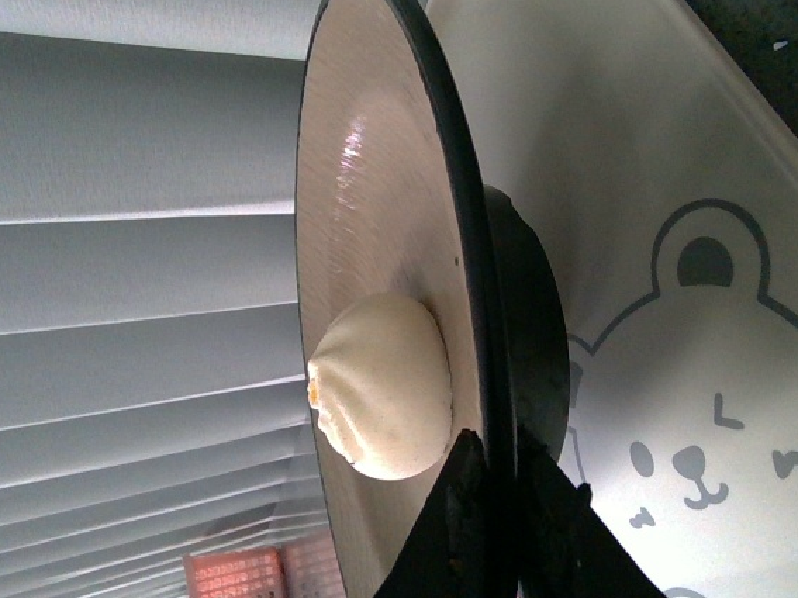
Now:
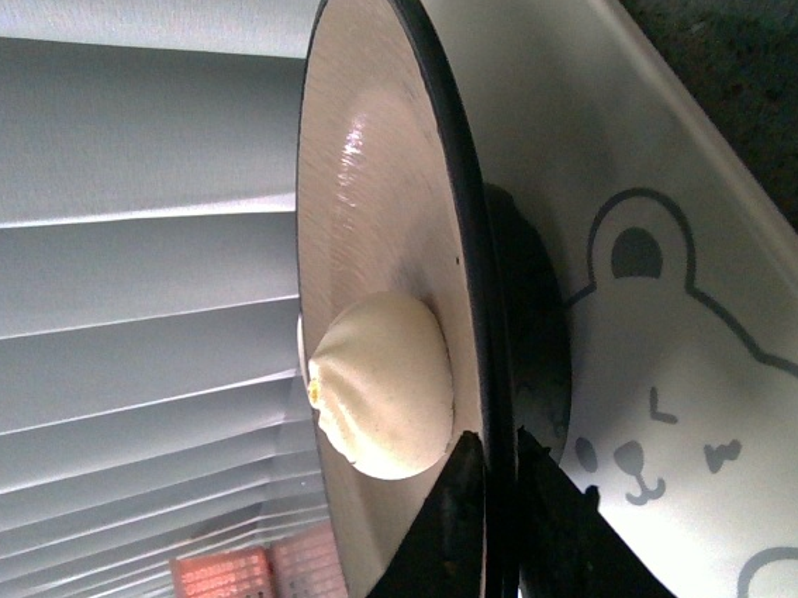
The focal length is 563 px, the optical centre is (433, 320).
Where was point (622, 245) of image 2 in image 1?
[691, 254]
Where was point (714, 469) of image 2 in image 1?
[782, 474]
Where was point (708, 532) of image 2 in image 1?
[773, 536]
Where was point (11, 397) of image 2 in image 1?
[44, 389]
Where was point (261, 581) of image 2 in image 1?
[272, 581]
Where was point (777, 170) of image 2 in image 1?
out of view
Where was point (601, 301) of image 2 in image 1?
[665, 308]
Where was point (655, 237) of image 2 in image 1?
[726, 246]
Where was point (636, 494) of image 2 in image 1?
[696, 498]
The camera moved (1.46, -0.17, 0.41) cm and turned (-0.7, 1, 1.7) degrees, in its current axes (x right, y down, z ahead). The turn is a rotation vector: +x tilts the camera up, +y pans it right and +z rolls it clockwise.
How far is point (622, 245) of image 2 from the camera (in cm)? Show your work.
Same point in image 1: (691, 254)
Lens distortion: small
With the camera's turn undone = (691, 254) rotated by (0.7, -1, -1.7) degrees = (677, 240)
Disparity in x = 677 − 622 = 55 px
Pixels from centre = 677 − 433 = 244 px
Depth = (focal length × move right − pixels from centre × move ahead) ÷ disparity = (563 × 1.46 − 244 × 0.41) ÷ 55 = (821.98 − 100.04) ÷ 55 = 721.94 ÷ 55 = 13.1 cm
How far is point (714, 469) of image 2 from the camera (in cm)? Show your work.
Same point in image 1: (782, 474)
Lens distortion: small
With the camera's turn undone = (782, 474) rotated by (0.7, -1, -1.7) degrees = (772, 455)
Disparity in x = 772 − 714 = 58 px
Pixels from centre = 772 − 433 = 339 px
Depth = (focal length × move right − pixels from centre × move ahead) ÷ disparity = (563 × 1.46 − 339 × 0.41) ÷ 58 = (821.98 − 138.99) ÷ 58 = 682.99 ÷ 58 = 11.8 cm
